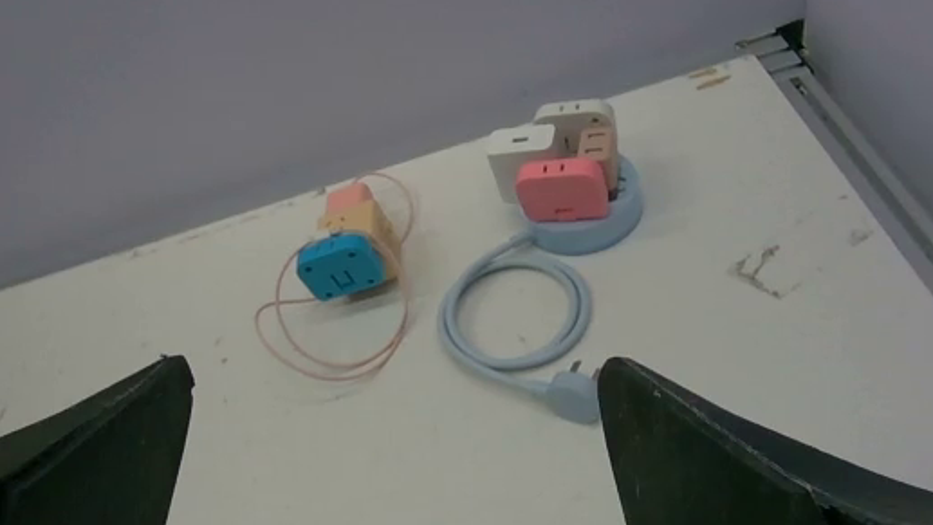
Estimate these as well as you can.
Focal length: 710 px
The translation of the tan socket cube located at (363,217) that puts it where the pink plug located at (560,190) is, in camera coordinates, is 15 centimeters right, 1 centimeter up and 7 centimeters back.
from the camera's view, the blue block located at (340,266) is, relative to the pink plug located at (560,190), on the left.
